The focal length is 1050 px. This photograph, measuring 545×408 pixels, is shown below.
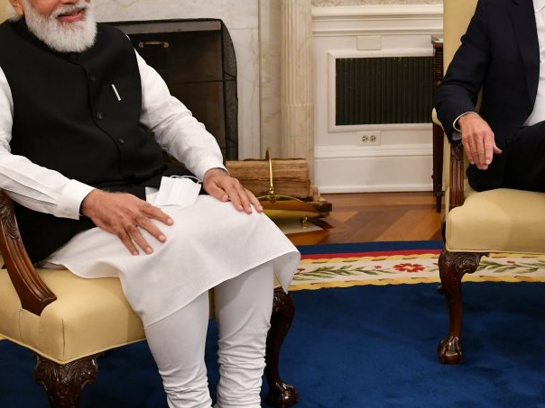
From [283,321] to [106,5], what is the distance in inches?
104

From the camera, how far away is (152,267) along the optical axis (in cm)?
233

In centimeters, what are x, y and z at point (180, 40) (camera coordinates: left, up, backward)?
(44, 77, -495)

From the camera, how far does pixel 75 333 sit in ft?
7.45

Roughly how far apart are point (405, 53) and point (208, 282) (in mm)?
3184

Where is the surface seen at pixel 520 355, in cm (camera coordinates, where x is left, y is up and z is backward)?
(-74, -45, -313)

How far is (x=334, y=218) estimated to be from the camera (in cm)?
486

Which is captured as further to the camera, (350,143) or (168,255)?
(350,143)

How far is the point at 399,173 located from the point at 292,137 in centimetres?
67

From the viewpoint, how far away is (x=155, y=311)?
230 cm

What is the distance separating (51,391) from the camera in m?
2.30

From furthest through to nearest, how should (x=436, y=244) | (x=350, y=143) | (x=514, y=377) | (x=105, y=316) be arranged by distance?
1. (x=350, y=143)
2. (x=436, y=244)
3. (x=514, y=377)
4. (x=105, y=316)

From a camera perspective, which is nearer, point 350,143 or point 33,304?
point 33,304

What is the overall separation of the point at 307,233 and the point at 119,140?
6.70 ft

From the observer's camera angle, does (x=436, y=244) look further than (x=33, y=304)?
Yes

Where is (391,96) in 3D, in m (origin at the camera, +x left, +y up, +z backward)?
(-0.60, 0.55, -5.33)

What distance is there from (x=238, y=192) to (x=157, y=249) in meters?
0.29

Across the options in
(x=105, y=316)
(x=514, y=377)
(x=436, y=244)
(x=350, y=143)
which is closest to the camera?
(x=105, y=316)

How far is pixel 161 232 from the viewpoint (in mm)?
2335

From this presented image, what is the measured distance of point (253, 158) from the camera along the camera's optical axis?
505 cm

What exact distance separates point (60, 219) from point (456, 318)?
1251 millimetres

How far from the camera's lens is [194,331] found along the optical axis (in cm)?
235

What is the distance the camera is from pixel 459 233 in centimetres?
301
